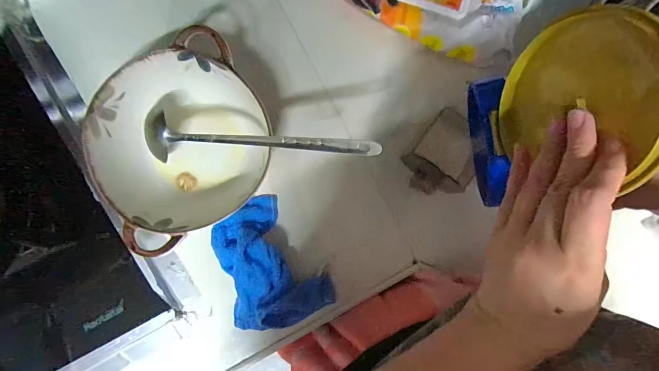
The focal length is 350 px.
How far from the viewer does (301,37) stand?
1.557ft

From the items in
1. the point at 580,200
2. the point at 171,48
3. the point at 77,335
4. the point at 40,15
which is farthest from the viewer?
the point at 77,335

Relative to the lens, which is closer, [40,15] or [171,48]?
[171,48]

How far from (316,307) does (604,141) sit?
36.1 centimetres

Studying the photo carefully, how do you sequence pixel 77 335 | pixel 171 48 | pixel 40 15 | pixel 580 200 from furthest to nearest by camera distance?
pixel 77 335
pixel 40 15
pixel 171 48
pixel 580 200

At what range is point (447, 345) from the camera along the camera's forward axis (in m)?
0.274

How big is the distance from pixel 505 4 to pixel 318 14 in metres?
0.238

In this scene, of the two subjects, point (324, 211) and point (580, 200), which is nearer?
point (580, 200)

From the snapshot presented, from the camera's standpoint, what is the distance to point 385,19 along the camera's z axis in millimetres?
435

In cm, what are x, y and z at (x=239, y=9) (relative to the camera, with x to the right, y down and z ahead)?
(-11.9, -23.4, 46.5)

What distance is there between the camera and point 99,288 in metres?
0.680

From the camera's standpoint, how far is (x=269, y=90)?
1.525ft

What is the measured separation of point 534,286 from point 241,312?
1.129 feet

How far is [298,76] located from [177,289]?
324 millimetres

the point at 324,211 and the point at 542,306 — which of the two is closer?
the point at 542,306

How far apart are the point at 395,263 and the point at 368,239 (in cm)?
5.0

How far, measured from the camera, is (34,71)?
44.3 cm

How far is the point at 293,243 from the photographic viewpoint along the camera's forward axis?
18.43 inches

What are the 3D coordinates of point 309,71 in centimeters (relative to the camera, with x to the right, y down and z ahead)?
(-2.7, -15.5, 47.8)

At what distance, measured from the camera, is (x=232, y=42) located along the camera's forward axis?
0.457 m

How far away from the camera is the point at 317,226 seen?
47.9 centimetres

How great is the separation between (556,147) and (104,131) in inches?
17.13

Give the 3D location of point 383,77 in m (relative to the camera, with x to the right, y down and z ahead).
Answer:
(0.074, -0.148, 0.482)
